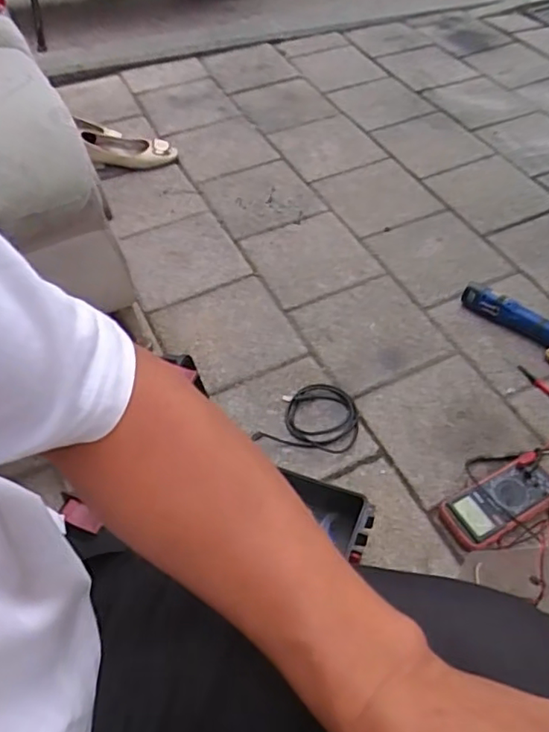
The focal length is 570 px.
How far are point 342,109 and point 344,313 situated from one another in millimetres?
799

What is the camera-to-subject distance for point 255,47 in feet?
6.160

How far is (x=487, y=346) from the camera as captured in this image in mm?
1067

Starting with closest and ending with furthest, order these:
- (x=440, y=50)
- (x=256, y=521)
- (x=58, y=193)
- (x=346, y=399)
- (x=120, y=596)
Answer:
(x=256, y=521), (x=120, y=596), (x=58, y=193), (x=346, y=399), (x=440, y=50)

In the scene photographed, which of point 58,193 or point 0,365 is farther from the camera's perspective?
point 58,193

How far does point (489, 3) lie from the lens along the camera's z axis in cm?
203.0

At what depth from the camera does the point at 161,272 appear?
1.231 m

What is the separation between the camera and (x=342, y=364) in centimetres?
106.5

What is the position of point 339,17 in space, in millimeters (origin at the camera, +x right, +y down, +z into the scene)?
(233, -1236, 2093)

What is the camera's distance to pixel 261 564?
0.892 ft

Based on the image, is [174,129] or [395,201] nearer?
[395,201]

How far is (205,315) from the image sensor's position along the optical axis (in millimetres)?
1159

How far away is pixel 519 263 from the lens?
120.8 centimetres

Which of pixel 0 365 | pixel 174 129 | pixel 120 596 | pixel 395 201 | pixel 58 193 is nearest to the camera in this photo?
pixel 0 365

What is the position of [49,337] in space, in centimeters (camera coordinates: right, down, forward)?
(-10.1, -1.2, 26.2)

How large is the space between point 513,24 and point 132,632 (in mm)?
2236

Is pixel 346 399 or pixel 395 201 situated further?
pixel 395 201

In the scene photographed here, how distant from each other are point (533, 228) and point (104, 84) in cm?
125.8

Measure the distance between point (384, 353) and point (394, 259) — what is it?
0.266m

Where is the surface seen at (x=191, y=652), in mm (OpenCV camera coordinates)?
(-51, 176, 342)

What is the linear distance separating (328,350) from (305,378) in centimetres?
7.5

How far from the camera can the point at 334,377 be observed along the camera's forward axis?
3.450 ft

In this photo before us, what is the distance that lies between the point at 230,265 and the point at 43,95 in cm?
50.3
